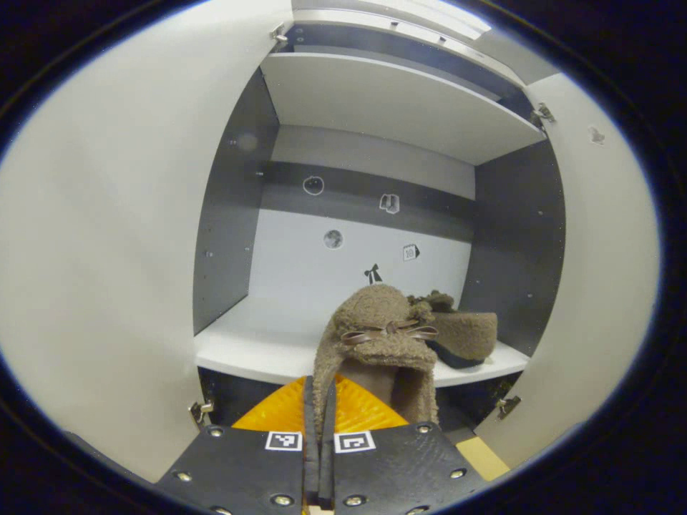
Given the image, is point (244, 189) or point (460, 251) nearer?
point (244, 189)

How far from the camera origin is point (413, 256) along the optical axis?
0.50 metres

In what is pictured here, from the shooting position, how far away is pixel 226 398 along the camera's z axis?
0.852 ft

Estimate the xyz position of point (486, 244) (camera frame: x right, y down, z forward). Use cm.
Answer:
(33.3, -3.2, 45.3)

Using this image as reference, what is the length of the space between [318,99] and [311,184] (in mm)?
207

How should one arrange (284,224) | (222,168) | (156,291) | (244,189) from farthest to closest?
(284,224)
(244,189)
(222,168)
(156,291)

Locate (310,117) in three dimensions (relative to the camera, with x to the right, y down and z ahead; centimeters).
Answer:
(-5.9, -34.8, 41.1)

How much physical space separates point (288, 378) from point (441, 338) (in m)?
0.21

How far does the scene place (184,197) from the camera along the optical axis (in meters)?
0.16

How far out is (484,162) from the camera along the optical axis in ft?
1.47

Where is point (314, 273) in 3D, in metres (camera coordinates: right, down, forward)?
(-0.060, 0.038, 0.472)

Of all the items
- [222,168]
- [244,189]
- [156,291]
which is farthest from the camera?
[244,189]

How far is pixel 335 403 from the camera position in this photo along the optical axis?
0.325 ft

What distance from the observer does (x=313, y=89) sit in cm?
30.8

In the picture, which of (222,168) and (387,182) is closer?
(222,168)

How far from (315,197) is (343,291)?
0.758 ft

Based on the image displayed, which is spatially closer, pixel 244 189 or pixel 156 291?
pixel 156 291

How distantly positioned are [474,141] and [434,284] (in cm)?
38.8

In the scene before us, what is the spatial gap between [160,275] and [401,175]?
1.612ft

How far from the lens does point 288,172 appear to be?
443mm

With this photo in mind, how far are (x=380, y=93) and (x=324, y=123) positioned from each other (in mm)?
171

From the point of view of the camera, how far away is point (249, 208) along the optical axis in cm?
37.4

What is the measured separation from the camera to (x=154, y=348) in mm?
131
